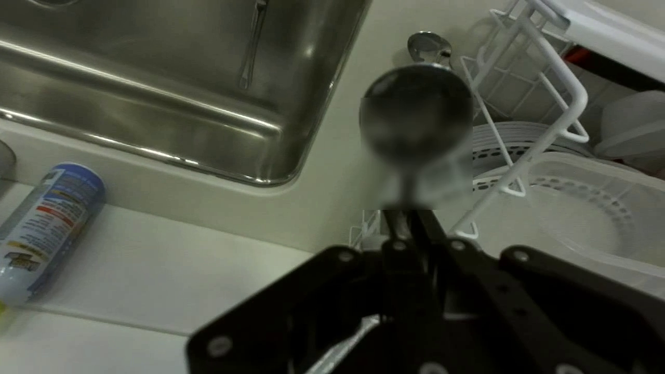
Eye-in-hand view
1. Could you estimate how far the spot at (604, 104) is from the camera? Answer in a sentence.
From the look of it, the spot at (604, 104) is 382 mm from the camera.
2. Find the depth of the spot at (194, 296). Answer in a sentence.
The camera is separated from the spot at (194, 296) by 506 mm.
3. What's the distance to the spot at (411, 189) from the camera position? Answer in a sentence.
The spot at (411, 189) appears at a camera distance of 168 mm.
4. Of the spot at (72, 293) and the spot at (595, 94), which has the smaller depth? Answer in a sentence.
In this photo, of the spot at (72, 293) and the spot at (595, 94), the one closer to the camera is the spot at (595, 94).
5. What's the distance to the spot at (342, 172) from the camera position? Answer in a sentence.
Relative to the camera, the spot at (342, 172) sits at a depth of 470 mm.
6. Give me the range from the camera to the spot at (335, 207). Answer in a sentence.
The camera depth at the spot at (335, 207) is 513 mm.
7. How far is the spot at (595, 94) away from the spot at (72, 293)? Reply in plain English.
Straight-line distance, the spot at (595, 94) to the spot at (72, 293): 629 mm.
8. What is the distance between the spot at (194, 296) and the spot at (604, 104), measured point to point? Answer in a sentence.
The segment joining the spot at (194, 296) and the spot at (604, 104) has a length of 525 mm.
